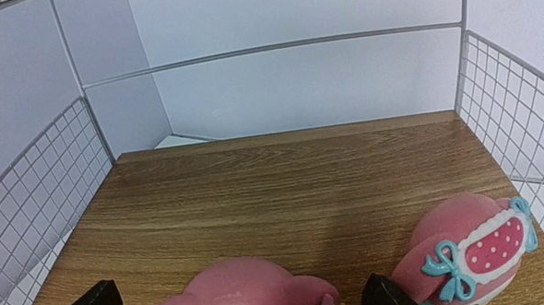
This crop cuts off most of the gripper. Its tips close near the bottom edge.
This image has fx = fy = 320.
end effector line-up move for the pink toy figurine at (x=467, y=248) = Right by 62mm and up by 31mm
range to the pink toy figurine at (x=467, y=248) = 68mm
